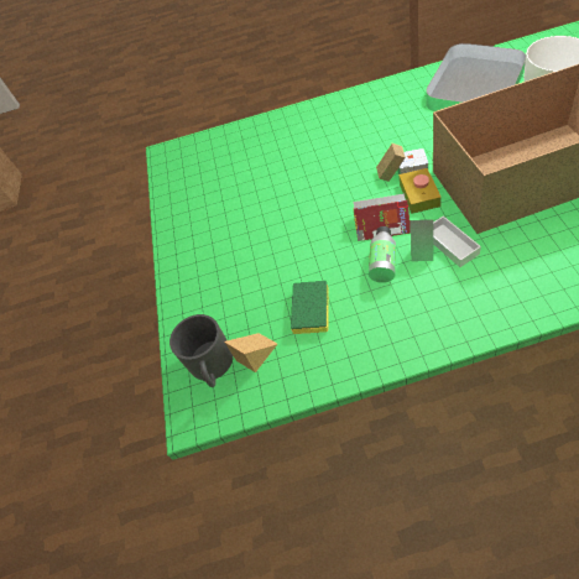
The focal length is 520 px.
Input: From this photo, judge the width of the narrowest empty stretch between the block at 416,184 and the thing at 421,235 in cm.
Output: 10.0 cm
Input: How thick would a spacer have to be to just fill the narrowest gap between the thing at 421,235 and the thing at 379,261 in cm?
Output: 3.0 cm
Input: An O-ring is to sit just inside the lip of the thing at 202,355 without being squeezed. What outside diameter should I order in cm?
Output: 8.1 cm
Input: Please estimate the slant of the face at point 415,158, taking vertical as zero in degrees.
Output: 88 degrees
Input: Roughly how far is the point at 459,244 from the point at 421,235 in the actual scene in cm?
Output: 9.7 cm
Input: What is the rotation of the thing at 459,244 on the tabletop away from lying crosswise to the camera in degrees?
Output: 59 degrees
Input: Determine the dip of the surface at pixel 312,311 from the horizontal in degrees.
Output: 0 degrees
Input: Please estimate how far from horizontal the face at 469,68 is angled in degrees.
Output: 0 degrees
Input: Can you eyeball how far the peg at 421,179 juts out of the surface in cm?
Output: 1.0 cm
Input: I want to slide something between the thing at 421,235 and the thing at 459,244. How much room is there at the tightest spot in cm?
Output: 0.8 cm
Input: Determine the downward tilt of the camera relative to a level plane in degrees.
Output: 53 degrees
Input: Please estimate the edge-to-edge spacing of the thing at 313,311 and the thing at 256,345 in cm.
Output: 3.5 cm
